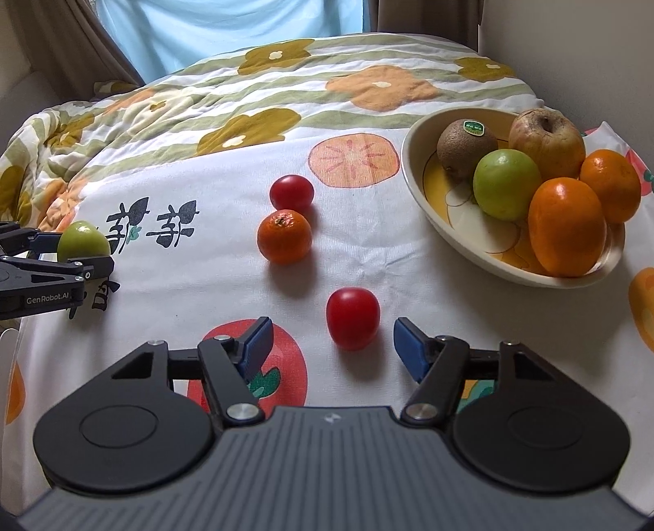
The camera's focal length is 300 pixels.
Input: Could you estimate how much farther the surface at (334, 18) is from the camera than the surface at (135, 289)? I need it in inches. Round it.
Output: 38 in
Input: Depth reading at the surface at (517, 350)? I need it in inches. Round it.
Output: 3 in
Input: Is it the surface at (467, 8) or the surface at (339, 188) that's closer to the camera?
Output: The surface at (339, 188)
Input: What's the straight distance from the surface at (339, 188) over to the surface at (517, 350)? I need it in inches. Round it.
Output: 8 in
